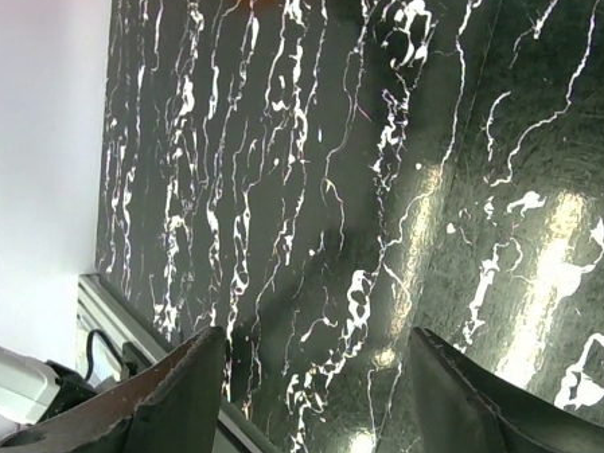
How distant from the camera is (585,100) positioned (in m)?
0.273

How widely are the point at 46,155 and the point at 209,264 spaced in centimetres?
38.4

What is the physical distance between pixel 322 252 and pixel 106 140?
0.472 meters

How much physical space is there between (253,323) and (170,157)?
0.234 metres

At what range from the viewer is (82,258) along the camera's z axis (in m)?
0.879

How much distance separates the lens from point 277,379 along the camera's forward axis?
1.579 ft

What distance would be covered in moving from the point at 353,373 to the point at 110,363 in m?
0.504

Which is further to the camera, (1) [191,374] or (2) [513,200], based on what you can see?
(2) [513,200]

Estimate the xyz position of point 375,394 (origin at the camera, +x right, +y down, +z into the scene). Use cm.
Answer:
(5.6, 12.8, 38.9)

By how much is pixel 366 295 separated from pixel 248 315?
0.161 metres

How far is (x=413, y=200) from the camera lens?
1.179 feet

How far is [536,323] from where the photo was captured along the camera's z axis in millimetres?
294

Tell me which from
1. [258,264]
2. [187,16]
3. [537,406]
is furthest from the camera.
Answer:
[187,16]

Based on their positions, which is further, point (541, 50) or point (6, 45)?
point (6, 45)

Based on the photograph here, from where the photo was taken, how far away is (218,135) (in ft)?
1.786

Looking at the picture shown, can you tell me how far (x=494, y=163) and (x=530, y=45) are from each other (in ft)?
0.221

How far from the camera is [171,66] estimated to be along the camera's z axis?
0.614 m

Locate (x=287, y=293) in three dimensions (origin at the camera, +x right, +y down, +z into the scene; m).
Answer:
(-0.013, 0.060, 0.467)

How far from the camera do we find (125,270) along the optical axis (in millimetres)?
739

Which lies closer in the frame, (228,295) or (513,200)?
(513,200)

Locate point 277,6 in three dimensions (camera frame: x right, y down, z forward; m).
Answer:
(-0.020, -0.188, 0.465)

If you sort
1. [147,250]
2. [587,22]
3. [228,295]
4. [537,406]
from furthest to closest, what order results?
1. [147,250]
2. [228,295]
3. [587,22]
4. [537,406]

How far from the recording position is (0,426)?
89.4cm
